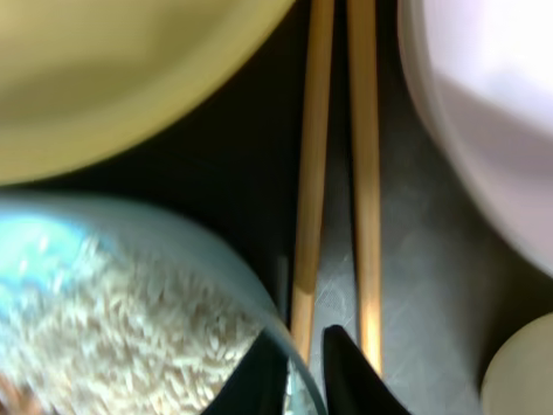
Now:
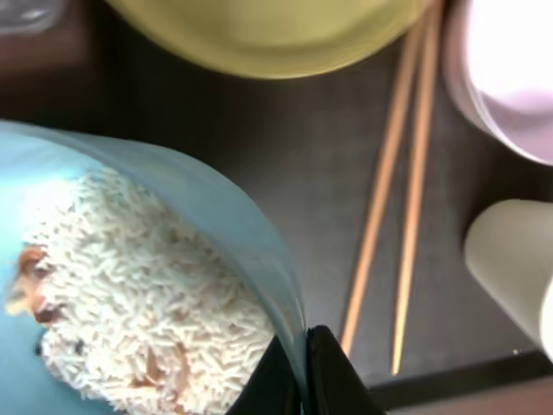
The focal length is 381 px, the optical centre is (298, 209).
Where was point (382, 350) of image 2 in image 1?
out of view
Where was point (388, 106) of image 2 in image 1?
[298, 162]
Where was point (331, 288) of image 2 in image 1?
out of view
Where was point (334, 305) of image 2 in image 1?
out of view
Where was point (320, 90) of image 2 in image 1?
[153, 147]
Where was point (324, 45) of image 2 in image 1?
[130, 57]
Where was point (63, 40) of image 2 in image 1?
out of view
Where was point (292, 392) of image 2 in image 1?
on the gripper
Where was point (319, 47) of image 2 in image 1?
[122, 63]
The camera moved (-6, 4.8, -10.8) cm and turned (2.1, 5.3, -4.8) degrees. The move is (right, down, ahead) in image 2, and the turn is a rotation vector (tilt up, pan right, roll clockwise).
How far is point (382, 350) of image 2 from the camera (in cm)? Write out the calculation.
In image 1: out of view, so can't triangulate
Depth by eye ≈ 25.4 cm
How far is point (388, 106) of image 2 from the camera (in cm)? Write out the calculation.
In image 1: (298, 162)
Lens distortion: small
With the camera's turn undone = (298, 162) rotated by (-2.1, -5.3, 4.8) degrees = (266, 175)
Parallax in x = 266 - 388 = -122 px
Pixels from centre = 266 - 298 = -32 px
Depth = (focal length × move right - pixels from centre × move ahead) / parallax = (381 × (-6) - (-32) × (-10.8)) / (-122) = (-2286 - 345.6) / (-122) = -2631.6 / (-122) = 21.6 cm
